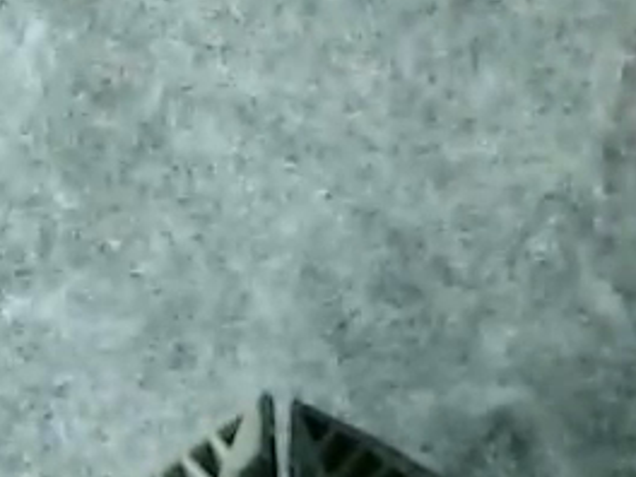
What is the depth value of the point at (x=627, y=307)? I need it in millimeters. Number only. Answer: 143
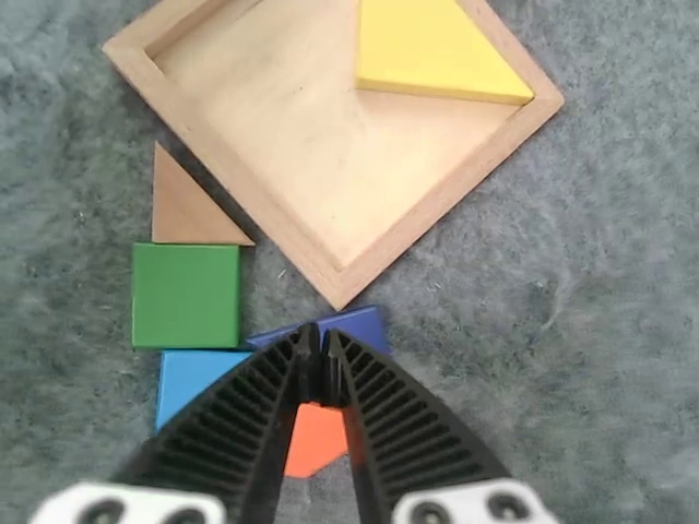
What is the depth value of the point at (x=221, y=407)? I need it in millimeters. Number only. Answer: 97
